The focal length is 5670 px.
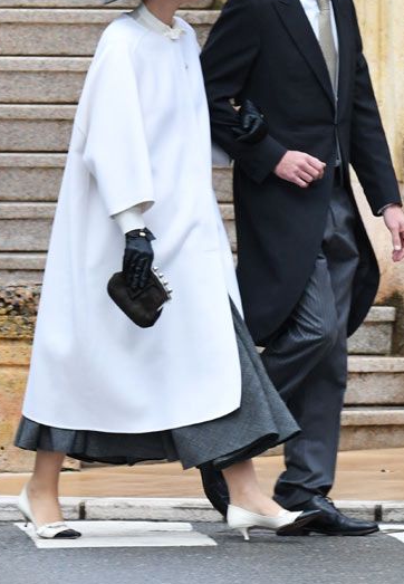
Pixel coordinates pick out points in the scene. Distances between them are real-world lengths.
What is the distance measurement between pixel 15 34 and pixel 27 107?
1422 mm

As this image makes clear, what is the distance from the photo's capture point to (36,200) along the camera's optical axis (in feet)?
88.3

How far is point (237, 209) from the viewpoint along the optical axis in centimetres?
1908

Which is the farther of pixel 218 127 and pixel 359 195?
pixel 359 195

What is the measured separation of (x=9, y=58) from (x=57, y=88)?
40cm

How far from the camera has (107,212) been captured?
17.9 metres

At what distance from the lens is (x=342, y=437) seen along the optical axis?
75.9 feet

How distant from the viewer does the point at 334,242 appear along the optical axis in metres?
18.9

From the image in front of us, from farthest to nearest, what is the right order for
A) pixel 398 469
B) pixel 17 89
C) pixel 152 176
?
pixel 17 89 → pixel 398 469 → pixel 152 176

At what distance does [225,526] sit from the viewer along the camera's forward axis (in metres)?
19.3

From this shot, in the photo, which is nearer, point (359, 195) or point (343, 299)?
point (343, 299)

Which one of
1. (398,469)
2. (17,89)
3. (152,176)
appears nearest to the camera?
(152,176)

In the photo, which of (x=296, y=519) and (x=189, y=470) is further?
(x=189, y=470)

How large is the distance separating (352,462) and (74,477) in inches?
52.0

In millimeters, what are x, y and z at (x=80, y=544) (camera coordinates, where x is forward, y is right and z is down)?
(18092, -386, 804)

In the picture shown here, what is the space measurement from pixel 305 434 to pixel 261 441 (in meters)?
0.79

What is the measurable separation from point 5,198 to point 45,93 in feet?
4.19

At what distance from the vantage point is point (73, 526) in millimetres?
18889

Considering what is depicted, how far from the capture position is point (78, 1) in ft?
96.0

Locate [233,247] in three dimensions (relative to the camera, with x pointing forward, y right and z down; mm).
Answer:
(26624, 149, -209)

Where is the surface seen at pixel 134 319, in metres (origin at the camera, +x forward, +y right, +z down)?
(17.58, -0.21, 0.09)

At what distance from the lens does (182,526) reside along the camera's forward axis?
19168 mm

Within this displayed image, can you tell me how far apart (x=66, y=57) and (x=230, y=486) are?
10498mm
